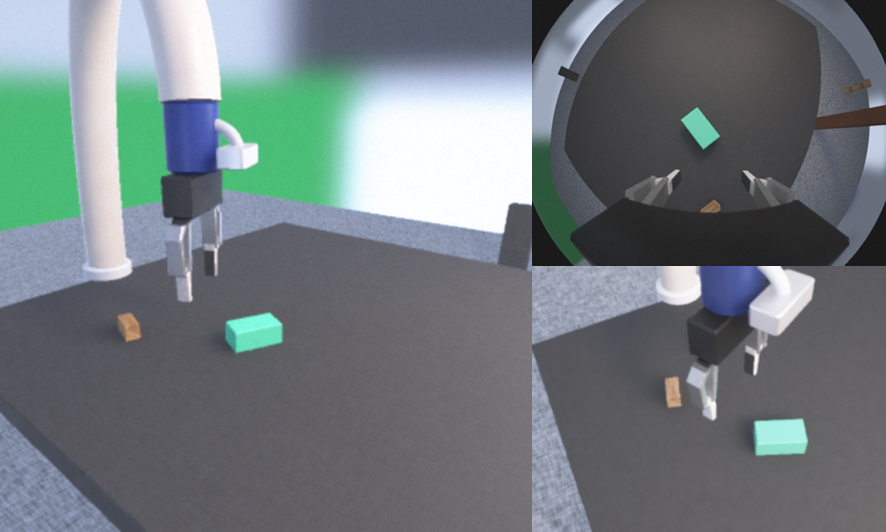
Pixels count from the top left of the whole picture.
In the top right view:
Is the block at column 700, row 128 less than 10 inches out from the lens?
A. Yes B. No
A.
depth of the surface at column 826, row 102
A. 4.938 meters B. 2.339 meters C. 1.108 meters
C.
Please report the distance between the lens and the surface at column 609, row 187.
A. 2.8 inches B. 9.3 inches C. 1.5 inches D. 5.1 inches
B.
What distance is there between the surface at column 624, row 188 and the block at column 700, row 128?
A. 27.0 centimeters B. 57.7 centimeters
A.
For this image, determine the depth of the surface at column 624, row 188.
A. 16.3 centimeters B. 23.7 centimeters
B.
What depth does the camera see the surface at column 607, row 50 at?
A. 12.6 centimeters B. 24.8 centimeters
B.
